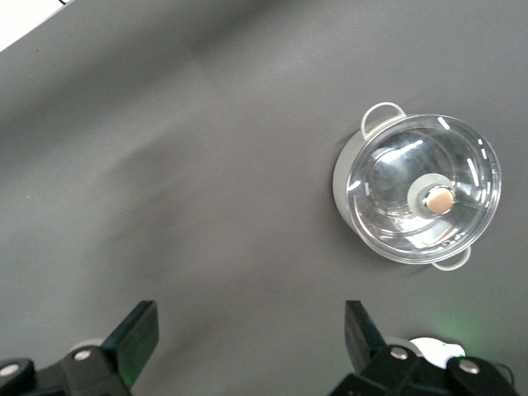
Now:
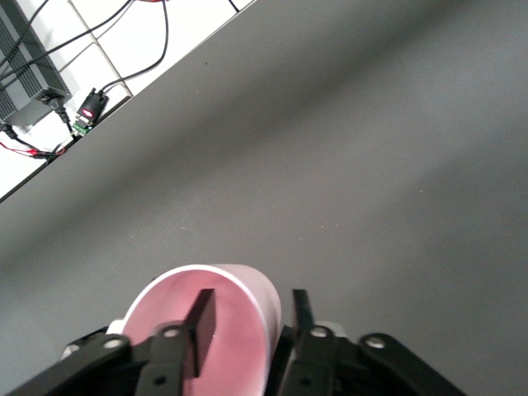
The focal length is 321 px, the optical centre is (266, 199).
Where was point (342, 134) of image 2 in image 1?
[157, 124]
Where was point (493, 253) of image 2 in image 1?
[272, 224]
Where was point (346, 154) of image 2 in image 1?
[161, 141]
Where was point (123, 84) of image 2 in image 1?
out of view
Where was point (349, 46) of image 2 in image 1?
[161, 49]
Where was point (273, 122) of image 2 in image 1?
[100, 110]
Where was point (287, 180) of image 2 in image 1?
[114, 160]
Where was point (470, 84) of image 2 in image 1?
[255, 90]
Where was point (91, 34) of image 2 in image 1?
out of view
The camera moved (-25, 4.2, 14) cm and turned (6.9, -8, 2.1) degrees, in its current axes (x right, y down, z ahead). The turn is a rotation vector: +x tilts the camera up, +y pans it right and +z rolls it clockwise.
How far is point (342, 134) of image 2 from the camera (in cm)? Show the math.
Same point in image 1: (157, 124)
Lens distortion: small
With the camera's turn undone = (157, 124) rotated by (-6.9, 8, -2.1) degrees = (205, 169)
Disparity in x = 205 - 342 = -137 px
Pixels from centre = 205 - 266 = -61 px
Depth = (focal length * move right - pixels from centre * move ahead) / disparity = (321 * (-25) - (-61) * 14) / (-137) = (-8025 - (-854)) / (-137) = -7171 / (-137) = 52.3 cm
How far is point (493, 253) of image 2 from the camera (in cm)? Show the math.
Same point in image 1: (272, 224)
Lens distortion: small
With the camera's turn undone = (272, 224) rotated by (-6.9, 8, -2.1) degrees = (319, 263)
Disparity in x = 319 - 493 = -174 px
Pixels from centre = 319 - 266 = 53 px
Depth = (focal length * move right - pixels from centre * move ahead) / disparity = (321 * (-25) - 53 * 14) / (-174) = (-8025 - 742) / (-174) = -8767 / (-174) = 50.4 cm
